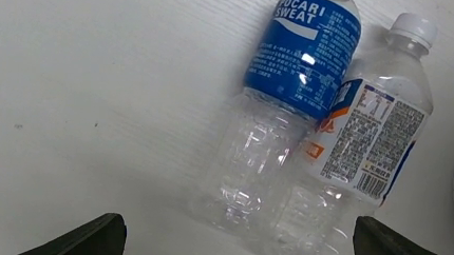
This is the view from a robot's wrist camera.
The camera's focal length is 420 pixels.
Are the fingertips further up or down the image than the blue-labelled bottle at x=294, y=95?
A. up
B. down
B.
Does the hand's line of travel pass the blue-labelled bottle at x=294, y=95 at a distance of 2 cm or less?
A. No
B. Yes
A.
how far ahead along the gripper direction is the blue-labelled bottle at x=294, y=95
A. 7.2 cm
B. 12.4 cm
B.
